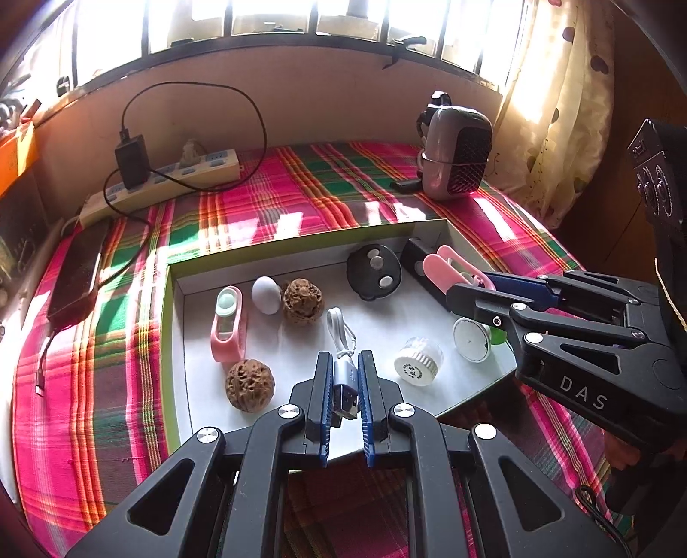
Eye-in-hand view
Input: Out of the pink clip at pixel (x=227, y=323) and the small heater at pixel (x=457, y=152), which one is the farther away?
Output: The small heater.
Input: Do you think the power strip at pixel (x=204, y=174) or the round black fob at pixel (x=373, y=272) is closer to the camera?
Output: The round black fob.
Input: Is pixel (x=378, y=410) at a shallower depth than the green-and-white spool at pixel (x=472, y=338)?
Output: Yes.
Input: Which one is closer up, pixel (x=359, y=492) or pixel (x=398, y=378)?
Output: Pixel (x=359, y=492).
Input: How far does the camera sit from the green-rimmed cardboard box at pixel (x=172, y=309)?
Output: Roughly 15.1 cm.
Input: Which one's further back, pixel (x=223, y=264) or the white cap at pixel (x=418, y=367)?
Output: Pixel (x=223, y=264).
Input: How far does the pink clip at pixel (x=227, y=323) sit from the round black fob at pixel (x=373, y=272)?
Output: Roughly 11.0 cm.
